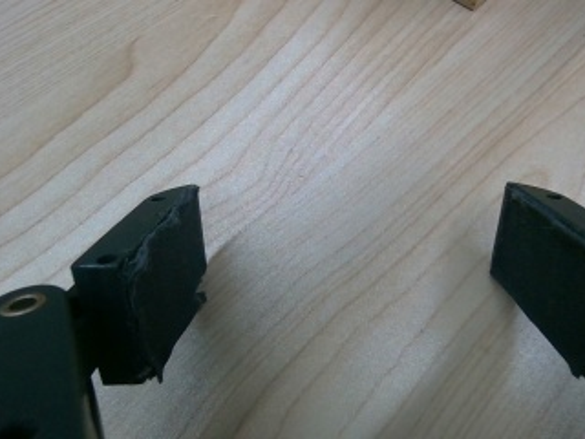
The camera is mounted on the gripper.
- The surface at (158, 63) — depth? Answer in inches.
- Roughly 5.4 in.
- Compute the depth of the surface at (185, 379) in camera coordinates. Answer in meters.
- Roughly 0.094 m.
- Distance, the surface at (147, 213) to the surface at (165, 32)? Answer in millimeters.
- Roughly 96 mm.
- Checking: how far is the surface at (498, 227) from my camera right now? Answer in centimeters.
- Roughly 9.3 cm.
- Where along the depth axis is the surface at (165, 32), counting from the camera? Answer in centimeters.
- Roughly 14.4 cm.
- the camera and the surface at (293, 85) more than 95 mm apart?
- Yep.
